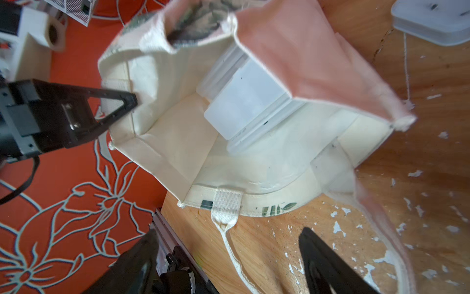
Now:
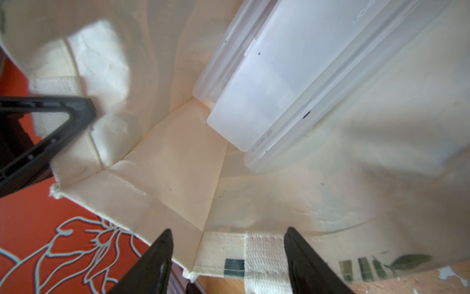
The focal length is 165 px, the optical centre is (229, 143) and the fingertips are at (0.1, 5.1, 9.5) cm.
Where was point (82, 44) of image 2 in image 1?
[134, 63]
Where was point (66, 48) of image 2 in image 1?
[125, 64]
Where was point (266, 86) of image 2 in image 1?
[245, 99]
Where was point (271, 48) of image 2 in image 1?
[249, 77]
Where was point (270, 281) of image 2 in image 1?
[224, 212]
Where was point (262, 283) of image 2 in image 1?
[220, 213]
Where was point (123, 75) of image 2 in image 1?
[155, 82]
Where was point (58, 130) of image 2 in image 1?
[116, 110]
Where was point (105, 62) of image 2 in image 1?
[145, 73]
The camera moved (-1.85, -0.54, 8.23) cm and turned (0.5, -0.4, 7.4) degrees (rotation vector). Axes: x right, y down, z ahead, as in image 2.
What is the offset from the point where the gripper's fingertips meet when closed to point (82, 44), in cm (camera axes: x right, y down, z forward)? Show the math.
Match in image 1: (134, 63)
Lens distortion: small
Without the rotation = (134, 63) rotated by (-0.5, 0.4, -7.4) degrees = (127, 78)
Disparity in x = 127 - 82 = 45 px
Pixels from centre = 127 - 229 = -102 px
Depth = (focal length * move right - pixels from centre * move ahead) / disparity = (165 * (-1.85) - (-102) * 8.23) / 45 = (-305.25 - (-839.46)) / 45 = 534.21 / 45 = 11.9 cm
Right of the camera: about -10.7 cm
Down from the camera: about -6.7 cm
From the fingertips = (right, down, depth) - fingertips = (-10.7, -6.7, 11.9) - (0.1, 5.1, 9.5) = (-10.8, -11.8, 2.4) cm
If I closed now, would that point be between the fingertips? no
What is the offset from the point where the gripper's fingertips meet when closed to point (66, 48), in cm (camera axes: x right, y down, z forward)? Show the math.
Match in image 1: (125, 64)
Lens distortion: small
Without the rotation = (125, 64) rotated by (-0.5, 0.4, -7.4) degrees = (118, 80)
Disparity in x = 118 - 66 = 52 px
Pixels from centre = 118 - 229 = -111 px
Depth = (focal length * move right - pixels from centre * move ahead) / disparity = (165 * (-1.85) - (-111) * 8.23) / 52 = (-305.25 - (-913.53)) / 52 = 608.28 / 52 = 11.7 cm
Right of the camera: about -11.7 cm
Down from the camera: about -6.3 cm
From the fingertips = (right, down, depth) - fingertips = (-11.7, -6.3, 11.7) - (0.1, 5.1, 9.5) = (-11.8, -11.4, 2.2) cm
If I closed now, would that point be between the fingertips? no
